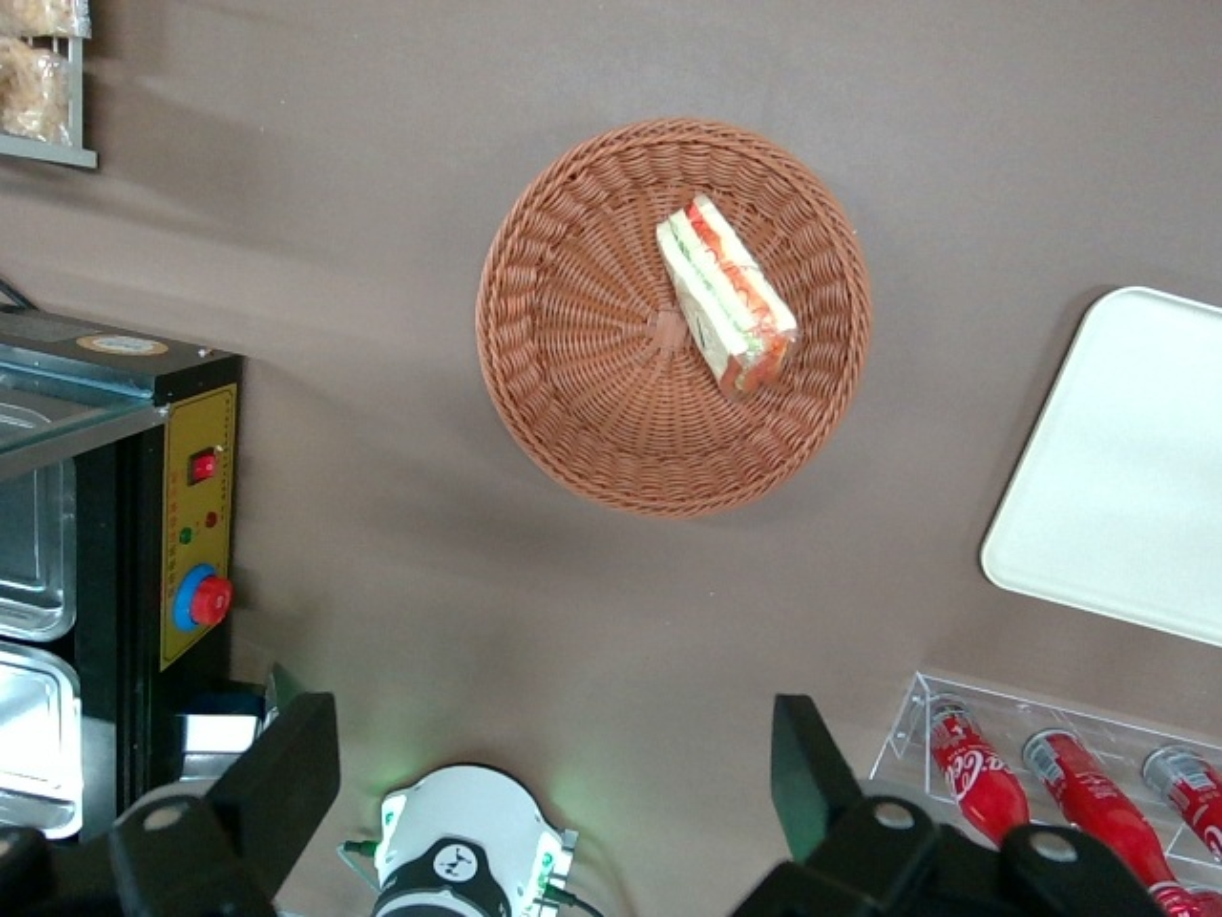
To pick up the basket, how wide is it across?
a) 151 mm
b) 79 mm
c) 288 mm
-> c)
closest to cam between the sandwich and the tray?
a) the tray
b) the sandwich
-> b)
